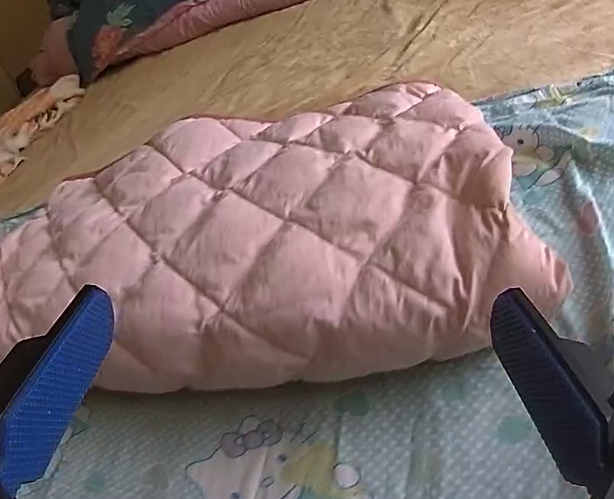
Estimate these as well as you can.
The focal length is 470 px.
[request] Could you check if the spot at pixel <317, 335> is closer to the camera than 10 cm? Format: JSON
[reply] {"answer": false}
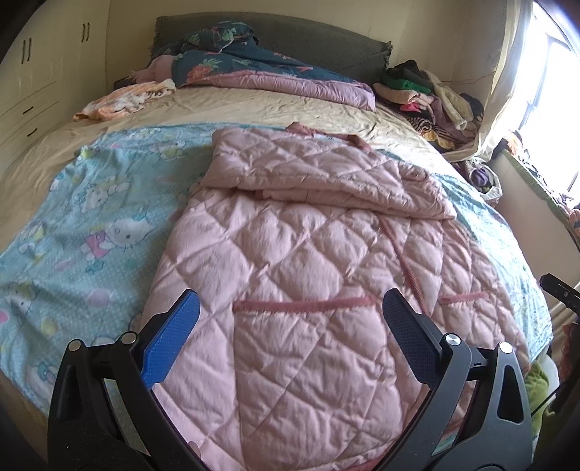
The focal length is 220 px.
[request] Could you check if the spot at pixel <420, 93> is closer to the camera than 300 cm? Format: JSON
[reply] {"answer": true}
